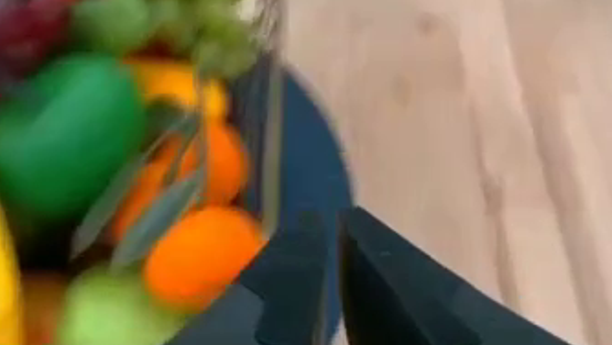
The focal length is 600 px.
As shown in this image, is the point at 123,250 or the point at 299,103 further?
the point at 299,103

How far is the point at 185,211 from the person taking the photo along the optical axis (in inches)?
8.41

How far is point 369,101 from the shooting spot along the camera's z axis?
0.45 m

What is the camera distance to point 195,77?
0.981ft

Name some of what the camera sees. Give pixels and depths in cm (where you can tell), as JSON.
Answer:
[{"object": "green fruit", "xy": [59, 140], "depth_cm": 23.1}, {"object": "basket", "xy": [273, 17]}]

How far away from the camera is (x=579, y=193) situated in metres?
0.43

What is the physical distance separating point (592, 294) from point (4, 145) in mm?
350

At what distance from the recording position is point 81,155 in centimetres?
23.6

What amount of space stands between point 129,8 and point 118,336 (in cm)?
13.9

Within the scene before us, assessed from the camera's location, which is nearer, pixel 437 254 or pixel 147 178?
pixel 147 178

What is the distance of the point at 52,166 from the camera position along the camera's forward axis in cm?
23.4

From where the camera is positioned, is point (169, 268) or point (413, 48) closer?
point (169, 268)

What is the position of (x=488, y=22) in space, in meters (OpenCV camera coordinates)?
(0.158, -0.130, 0.517)

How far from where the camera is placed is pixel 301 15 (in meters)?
0.49

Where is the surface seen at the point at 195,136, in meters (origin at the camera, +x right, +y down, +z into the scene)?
(-0.050, -0.016, 0.263)

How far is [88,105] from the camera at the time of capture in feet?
0.77

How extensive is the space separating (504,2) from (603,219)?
0.22 m

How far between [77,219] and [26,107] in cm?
5.4
